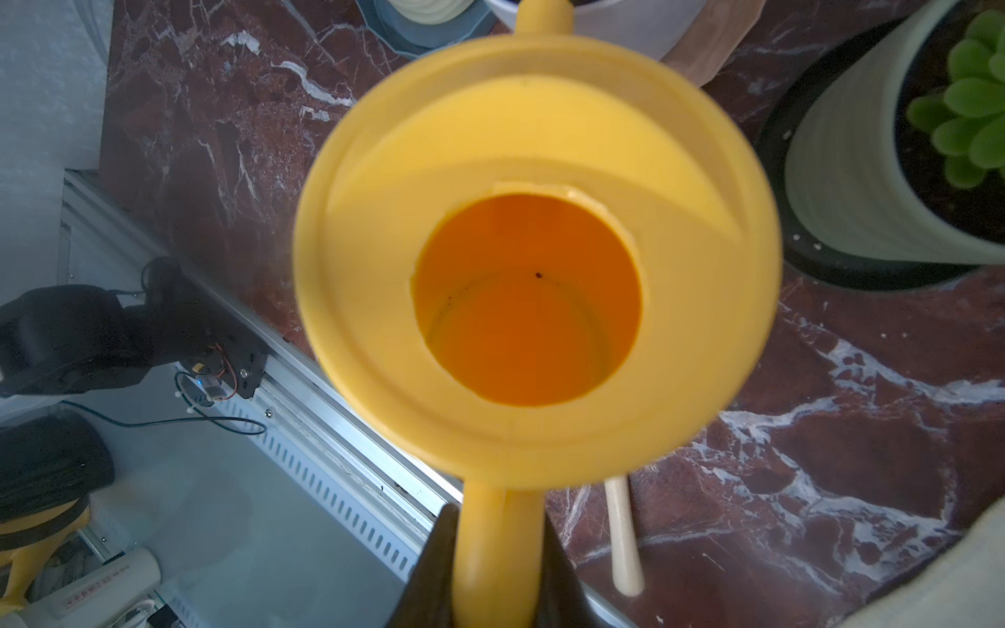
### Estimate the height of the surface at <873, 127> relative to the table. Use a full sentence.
The surface at <873, 127> is 3.6 inches above the table.

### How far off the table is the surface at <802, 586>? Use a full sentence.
Relative to the table, the height of the surface at <802, 586> is 0.0 inches.

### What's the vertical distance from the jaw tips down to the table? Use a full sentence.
The fingertips are 7.5 inches off the table.

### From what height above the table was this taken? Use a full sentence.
The lens's height over the table is 10.7 inches.

